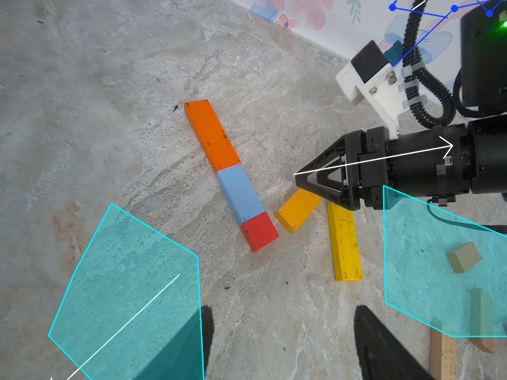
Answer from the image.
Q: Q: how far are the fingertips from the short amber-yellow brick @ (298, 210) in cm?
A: 15.7 cm.
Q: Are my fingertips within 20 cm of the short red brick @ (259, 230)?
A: Yes.
